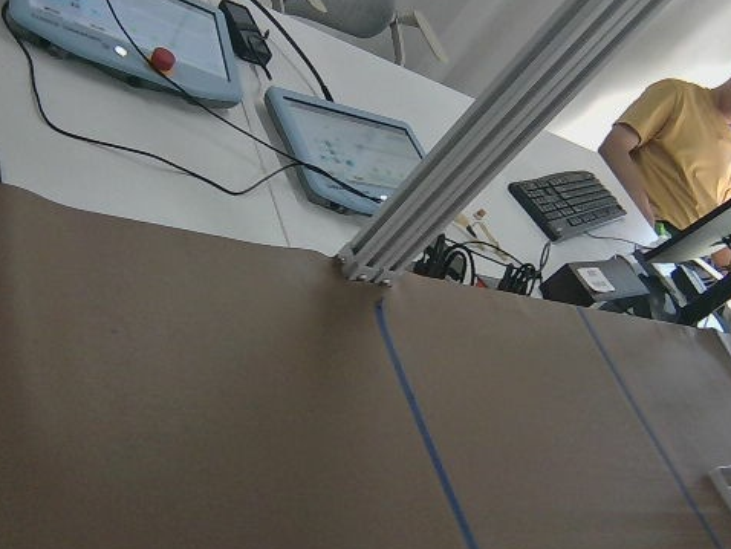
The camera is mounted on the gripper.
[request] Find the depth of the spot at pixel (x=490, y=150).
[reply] About 62.8 centimeters from the camera.
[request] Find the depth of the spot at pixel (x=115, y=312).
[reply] About 53.5 centimeters from the camera.
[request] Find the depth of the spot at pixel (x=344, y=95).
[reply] About 122.8 centimeters from the camera.
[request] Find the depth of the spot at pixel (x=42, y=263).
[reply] About 52.3 centimeters from the camera.
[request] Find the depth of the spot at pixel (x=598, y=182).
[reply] About 172.7 centimeters from the camera.
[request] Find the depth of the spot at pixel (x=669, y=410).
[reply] About 97.5 centimeters from the camera.
